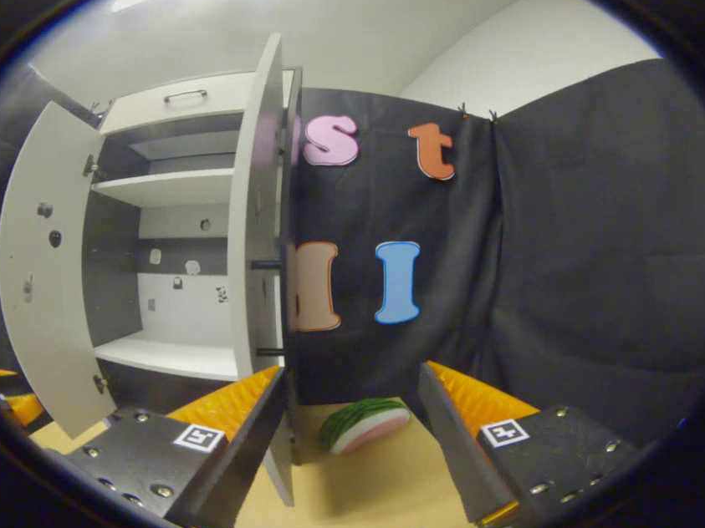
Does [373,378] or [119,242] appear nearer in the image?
[119,242]

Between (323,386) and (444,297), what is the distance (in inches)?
22.94

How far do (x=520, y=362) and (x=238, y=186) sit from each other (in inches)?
43.22

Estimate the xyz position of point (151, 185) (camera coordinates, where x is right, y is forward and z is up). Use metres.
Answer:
(-0.465, 0.469, 0.202)

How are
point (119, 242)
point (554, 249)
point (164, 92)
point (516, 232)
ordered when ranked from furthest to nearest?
1. point (516, 232)
2. point (554, 249)
3. point (119, 242)
4. point (164, 92)

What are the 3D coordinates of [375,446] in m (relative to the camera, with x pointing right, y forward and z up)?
(0.069, 0.631, -0.625)

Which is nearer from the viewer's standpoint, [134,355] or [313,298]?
[134,355]

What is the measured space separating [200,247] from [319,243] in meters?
0.379

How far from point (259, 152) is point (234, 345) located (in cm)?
23.5

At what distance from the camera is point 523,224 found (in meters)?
0.880

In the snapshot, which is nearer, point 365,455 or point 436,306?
point 365,455

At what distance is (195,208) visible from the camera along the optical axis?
710 millimetres

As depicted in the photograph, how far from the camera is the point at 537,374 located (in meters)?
0.741

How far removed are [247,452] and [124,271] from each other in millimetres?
823

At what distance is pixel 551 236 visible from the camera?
0.761 m

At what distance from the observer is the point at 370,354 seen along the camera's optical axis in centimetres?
91.3

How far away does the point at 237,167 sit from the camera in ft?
0.744

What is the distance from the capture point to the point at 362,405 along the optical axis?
0.708 meters

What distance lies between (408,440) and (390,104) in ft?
4.605

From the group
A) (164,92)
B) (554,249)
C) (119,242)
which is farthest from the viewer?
(554,249)

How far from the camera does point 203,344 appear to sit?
2.220 ft

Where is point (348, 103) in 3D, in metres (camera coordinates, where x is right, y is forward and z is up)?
(-0.015, 0.883, 0.718)

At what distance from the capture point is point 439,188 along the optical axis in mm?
955
